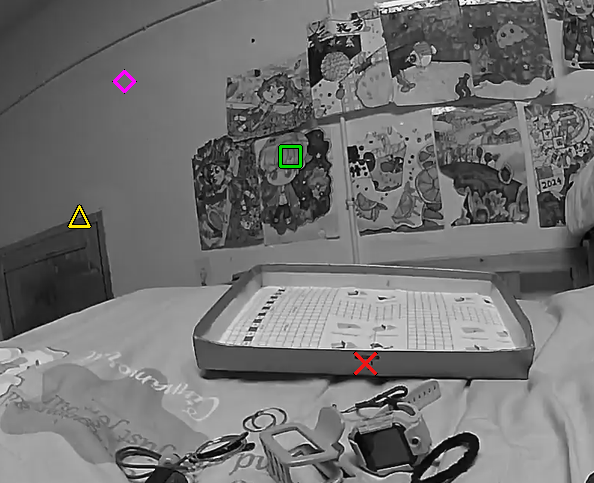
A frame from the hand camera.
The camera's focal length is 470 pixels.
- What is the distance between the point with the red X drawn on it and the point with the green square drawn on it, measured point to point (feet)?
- It's about 3.7ft.
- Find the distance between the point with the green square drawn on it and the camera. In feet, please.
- Estimated at 4.9ft.
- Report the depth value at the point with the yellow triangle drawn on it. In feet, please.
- Looks like 6.1ft.
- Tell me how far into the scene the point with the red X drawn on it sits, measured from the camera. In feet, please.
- Its depth is about 1.4ft.
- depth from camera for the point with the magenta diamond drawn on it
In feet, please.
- Maybe 5.7ft.
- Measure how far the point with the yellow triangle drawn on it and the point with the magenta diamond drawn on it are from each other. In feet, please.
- It's about 1.9ft.
